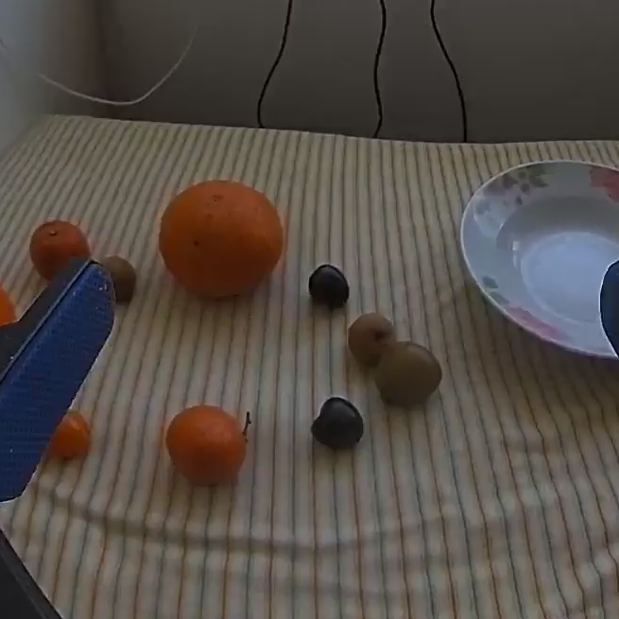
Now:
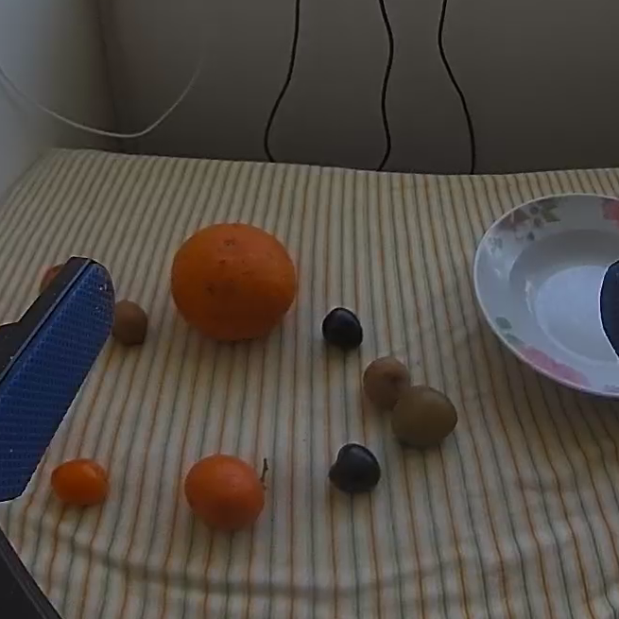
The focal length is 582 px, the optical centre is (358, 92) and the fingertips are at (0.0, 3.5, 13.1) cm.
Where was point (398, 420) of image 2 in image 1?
[382, 376]
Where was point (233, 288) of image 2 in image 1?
[219, 241]
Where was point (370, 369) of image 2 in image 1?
[356, 325]
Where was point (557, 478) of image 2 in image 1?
[541, 439]
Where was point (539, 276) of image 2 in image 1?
[526, 238]
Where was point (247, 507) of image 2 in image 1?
[228, 460]
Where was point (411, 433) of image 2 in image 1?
[395, 390]
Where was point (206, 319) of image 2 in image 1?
[192, 273]
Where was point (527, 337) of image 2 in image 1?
[513, 297]
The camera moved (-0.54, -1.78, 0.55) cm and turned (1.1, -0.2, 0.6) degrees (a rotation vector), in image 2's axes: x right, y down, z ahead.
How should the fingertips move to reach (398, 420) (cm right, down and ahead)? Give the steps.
In image 1: (382, 376)
Lens distortion: too large to triangulate
Depth ~ 25.2 cm
Right of the camera ~ 2.0 cm
Down from the camera ~ 16.0 cm
From the fingertips = (right, down, depth) - fingertips = (2.0, 16.0, 25.2) - (0.0, 3.5, 13.1) = (2.0, 12.5, 12.1) cm
Between the fingers? no
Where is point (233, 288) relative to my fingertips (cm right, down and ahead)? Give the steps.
In image 1: (219, 241)
Lens distortion: too large to triangulate
Depth ~ 29.3 cm
Right of the camera ~ -6.6 cm
Down from the camera ~ 10.5 cm
From the fingertips = (right, down, depth) - fingertips = (-6.6, 10.5, 29.3) - (0.0, 3.5, 13.1) = (-6.6, 7.0, 16.2) cm
Between the fingers? no
